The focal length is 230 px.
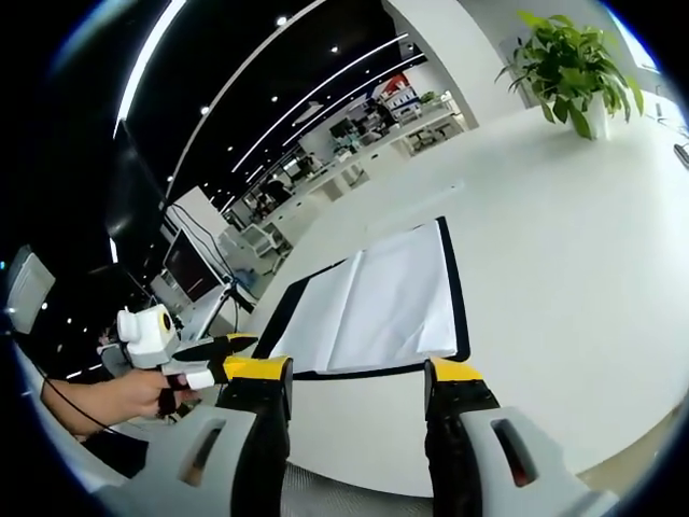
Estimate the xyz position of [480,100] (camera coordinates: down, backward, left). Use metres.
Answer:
(-1.869, -1.802, -1.454)

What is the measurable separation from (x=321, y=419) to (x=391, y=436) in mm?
108

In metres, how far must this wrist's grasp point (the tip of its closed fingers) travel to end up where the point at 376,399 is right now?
0.146

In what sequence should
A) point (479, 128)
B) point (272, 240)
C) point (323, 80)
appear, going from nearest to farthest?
point (479, 128) → point (272, 240) → point (323, 80)

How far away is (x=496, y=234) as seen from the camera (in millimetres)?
307

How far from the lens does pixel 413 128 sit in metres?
2.106

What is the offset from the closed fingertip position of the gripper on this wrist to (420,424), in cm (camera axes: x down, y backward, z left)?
(9.9, -5.2, -6.2)

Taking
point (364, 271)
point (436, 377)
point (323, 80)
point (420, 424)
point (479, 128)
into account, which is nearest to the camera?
point (436, 377)

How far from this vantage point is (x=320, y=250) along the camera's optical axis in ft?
2.481

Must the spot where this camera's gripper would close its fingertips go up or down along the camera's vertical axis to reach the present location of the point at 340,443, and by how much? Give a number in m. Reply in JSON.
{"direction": "down", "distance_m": 0.149}

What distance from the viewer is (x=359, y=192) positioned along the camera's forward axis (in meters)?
1.068

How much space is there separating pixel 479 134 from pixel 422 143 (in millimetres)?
3864

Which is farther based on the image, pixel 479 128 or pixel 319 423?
pixel 479 128

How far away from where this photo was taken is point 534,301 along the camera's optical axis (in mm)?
192

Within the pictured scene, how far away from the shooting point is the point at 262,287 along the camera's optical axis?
3361 mm

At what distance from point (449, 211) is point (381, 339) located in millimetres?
310

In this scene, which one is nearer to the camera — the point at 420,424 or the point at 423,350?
the point at 420,424

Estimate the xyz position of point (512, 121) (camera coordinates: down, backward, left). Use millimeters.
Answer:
(-594, -633, -664)

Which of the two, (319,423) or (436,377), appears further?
(319,423)

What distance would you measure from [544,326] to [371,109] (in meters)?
5.330

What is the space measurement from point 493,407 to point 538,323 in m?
0.183

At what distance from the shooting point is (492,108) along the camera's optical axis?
181.6 centimetres

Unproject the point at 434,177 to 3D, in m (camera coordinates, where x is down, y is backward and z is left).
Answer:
(-0.270, -0.645, -0.251)

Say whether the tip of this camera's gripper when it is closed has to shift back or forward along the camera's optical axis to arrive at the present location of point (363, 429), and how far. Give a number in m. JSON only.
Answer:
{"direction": "forward", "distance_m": 0.082}

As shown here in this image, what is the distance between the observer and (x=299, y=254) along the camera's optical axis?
876mm

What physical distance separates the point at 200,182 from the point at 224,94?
2546 mm

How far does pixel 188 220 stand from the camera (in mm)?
3542
